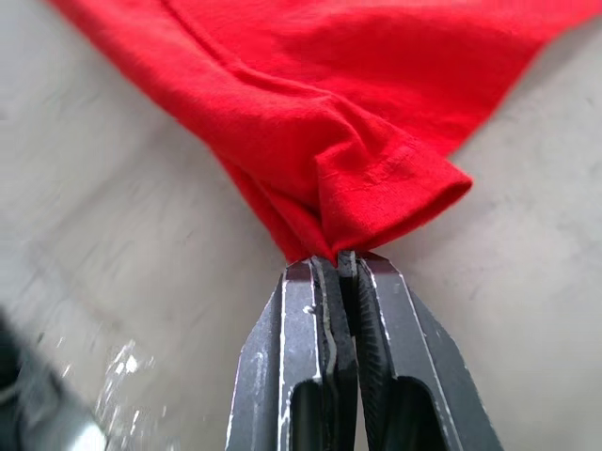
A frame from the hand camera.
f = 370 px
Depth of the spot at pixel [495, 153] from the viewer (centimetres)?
11.6
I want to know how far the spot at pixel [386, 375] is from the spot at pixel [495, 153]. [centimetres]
8.7
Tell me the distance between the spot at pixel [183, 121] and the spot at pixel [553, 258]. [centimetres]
12.0
